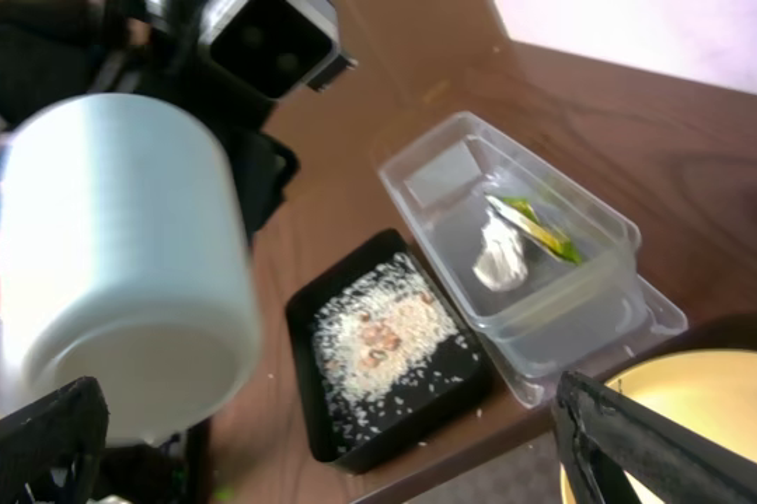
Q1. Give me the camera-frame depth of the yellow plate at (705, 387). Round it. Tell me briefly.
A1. 12 inches from the camera.

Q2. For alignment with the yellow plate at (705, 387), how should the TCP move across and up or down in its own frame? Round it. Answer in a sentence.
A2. The gripper should go 10 inches to the right and 5 inches down.

